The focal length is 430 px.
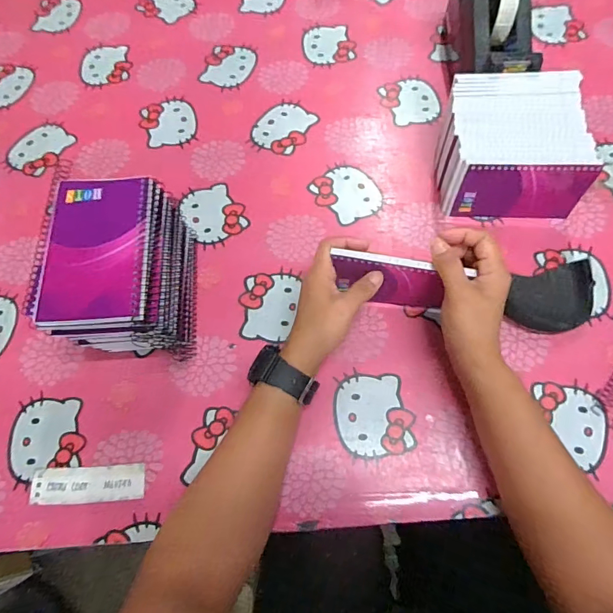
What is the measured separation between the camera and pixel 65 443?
418mm

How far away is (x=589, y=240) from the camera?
1.554ft

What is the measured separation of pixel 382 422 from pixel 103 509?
27.2 cm

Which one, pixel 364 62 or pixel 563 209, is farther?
pixel 364 62

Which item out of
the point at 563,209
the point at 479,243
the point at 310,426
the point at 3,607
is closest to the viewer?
the point at 479,243

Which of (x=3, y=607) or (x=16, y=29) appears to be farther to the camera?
(x=3, y=607)

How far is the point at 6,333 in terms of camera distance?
0.467m

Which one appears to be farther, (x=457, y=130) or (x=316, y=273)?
(x=457, y=130)

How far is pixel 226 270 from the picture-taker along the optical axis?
48.2cm

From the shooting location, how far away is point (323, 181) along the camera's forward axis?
0.522m

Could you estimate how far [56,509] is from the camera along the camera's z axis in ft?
1.305

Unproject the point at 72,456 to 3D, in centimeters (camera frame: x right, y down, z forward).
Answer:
(-22.7, 14.5, 41.6)

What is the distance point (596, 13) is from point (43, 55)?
79.8 cm

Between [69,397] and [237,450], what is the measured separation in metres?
0.205

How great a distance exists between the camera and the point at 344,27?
0.623 meters

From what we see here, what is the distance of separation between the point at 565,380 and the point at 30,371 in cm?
54.1

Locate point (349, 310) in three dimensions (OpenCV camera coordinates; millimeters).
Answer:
(37, 4, 373)

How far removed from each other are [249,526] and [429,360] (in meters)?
0.229

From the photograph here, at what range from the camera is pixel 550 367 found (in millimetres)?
424

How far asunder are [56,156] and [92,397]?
1.085ft

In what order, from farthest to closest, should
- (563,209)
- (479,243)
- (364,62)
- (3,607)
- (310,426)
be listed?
(3,607)
(364,62)
(563,209)
(310,426)
(479,243)

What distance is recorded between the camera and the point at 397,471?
39.6cm

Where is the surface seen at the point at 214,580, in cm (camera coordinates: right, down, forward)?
(-7.0, 20.8, 32.6)
